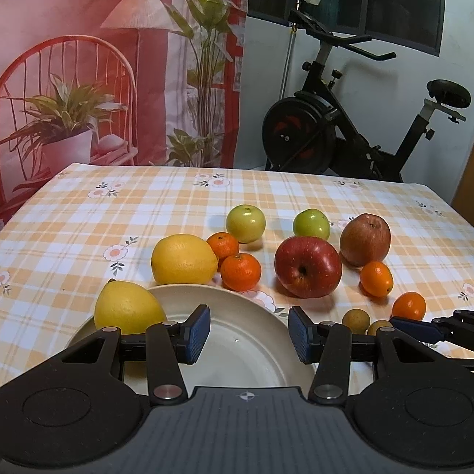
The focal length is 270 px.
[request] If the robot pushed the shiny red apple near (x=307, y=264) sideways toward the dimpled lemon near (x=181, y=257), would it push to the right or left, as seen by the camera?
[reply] Left.
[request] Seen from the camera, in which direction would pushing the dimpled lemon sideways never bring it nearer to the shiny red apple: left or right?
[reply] Left.
